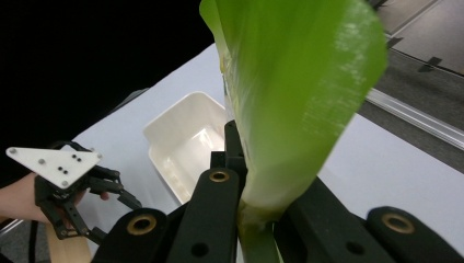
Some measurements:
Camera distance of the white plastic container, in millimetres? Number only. 462
